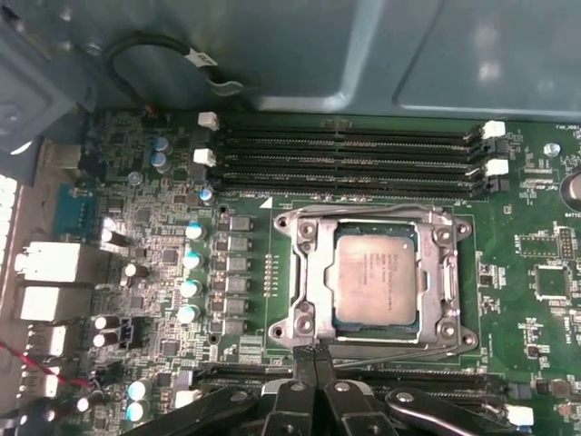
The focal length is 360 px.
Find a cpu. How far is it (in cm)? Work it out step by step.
Pixel: (376, 273)
Edges: (371, 234), (371, 325)
Span in the image = 325 − 234 = 91 px
Real span ≈ 4.4 cm
Depth = focal length × real span / span in the image = 360 × 4.4 / 91 = 17.4 cm
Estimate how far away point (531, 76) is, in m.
0.165
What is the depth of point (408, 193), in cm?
19.0
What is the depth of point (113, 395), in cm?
17.4
